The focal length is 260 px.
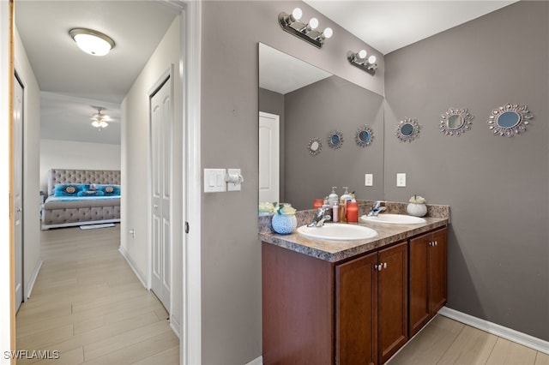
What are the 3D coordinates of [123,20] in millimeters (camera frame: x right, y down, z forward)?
(-1147, -1232, 1990)

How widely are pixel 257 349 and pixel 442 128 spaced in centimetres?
217

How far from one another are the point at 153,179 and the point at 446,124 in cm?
269

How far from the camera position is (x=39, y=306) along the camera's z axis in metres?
2.35

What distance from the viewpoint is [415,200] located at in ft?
7.33

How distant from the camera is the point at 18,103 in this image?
228cm

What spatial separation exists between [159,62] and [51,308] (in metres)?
2.40

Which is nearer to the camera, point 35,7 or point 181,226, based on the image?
point 181,226

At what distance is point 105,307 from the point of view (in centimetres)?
235

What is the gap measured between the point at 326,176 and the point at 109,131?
6.47 metres

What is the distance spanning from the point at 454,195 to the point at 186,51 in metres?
2.20

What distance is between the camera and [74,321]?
210cm

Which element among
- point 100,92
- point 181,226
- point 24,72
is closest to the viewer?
point 181,226

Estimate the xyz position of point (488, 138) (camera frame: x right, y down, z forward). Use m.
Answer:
(1.59, -0.33, 1.94)

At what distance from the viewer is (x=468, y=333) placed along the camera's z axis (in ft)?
6.35

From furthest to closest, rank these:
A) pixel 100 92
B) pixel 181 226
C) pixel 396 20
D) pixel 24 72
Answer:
pixel 100 92 → pixel 24 72 → pixel 396 20 → pixel 181 226

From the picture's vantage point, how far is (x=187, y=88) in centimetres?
134

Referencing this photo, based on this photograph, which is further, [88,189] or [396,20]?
[88,189]

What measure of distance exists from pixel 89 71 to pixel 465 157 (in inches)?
151

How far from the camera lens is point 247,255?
1.52m

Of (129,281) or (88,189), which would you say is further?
(88,189)

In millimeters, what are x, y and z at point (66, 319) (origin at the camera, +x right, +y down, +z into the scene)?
(-1703, 1120, 2139)

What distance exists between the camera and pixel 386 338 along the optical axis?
1446 millimetres
